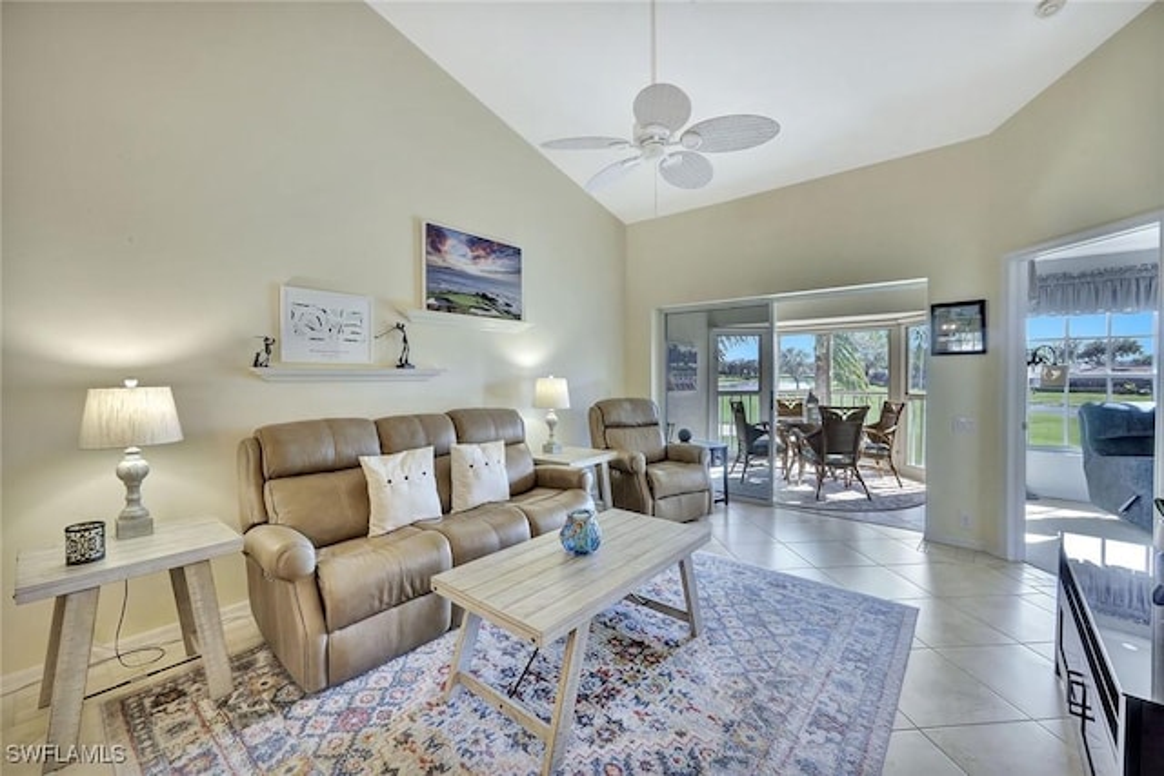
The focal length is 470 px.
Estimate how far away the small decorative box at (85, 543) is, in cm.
174.5
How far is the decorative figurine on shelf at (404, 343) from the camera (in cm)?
332.4
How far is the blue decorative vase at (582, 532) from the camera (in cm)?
209.4
